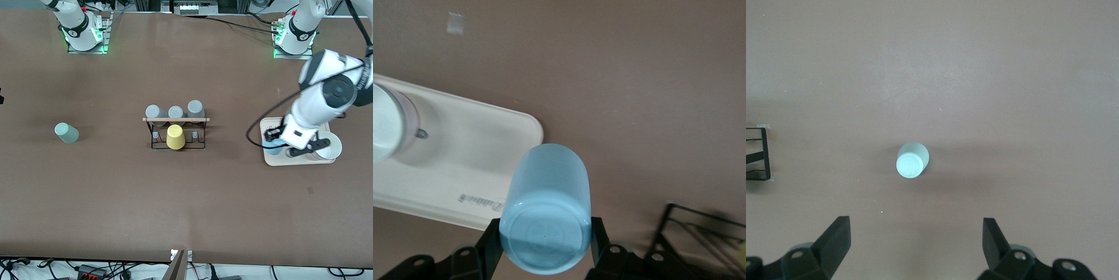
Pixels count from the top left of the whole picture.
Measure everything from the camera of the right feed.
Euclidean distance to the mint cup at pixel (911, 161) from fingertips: 30.8 centimetres
